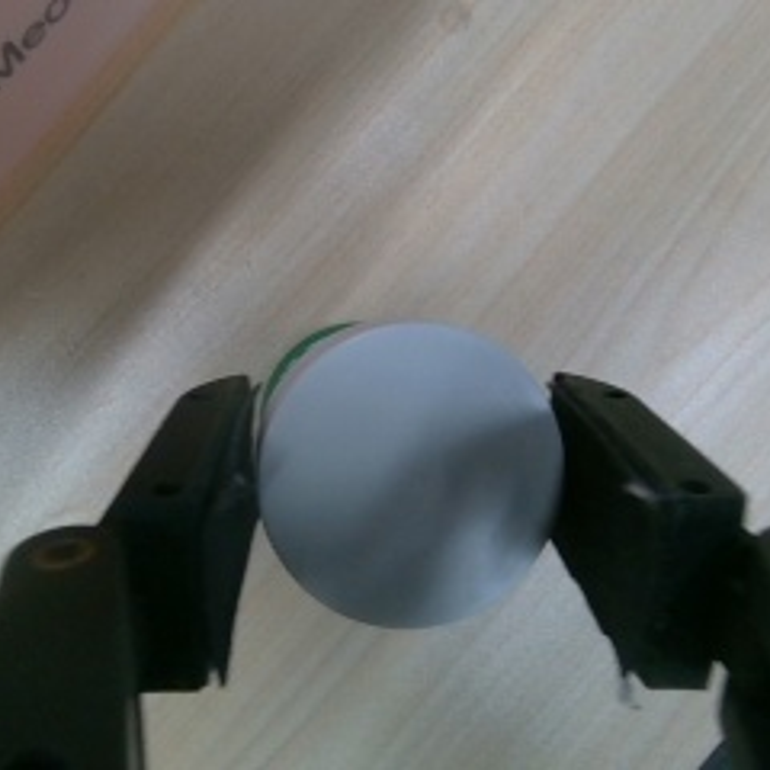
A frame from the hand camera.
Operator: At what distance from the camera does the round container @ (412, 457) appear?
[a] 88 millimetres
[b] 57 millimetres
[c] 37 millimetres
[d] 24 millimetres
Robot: a
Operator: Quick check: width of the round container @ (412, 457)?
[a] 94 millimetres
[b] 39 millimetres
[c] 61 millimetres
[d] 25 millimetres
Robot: b
